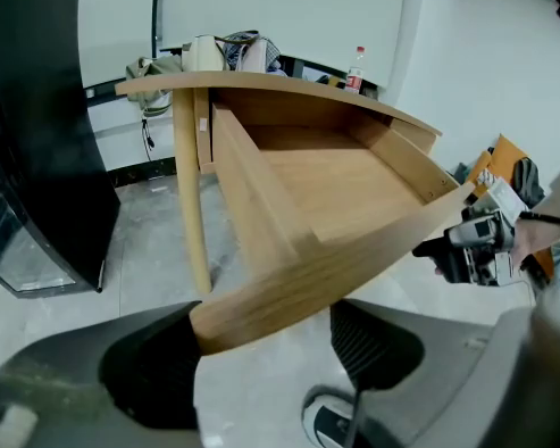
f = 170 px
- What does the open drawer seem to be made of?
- The drawer seems to be made of wood.
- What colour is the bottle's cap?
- Red
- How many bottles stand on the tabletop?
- One bottle
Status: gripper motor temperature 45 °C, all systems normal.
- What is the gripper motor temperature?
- The gripper motor temperature is 45 °C.
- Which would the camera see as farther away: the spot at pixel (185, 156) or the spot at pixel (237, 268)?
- The spot at pixel (237, 268).
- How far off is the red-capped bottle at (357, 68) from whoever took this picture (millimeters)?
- About 540 mm.
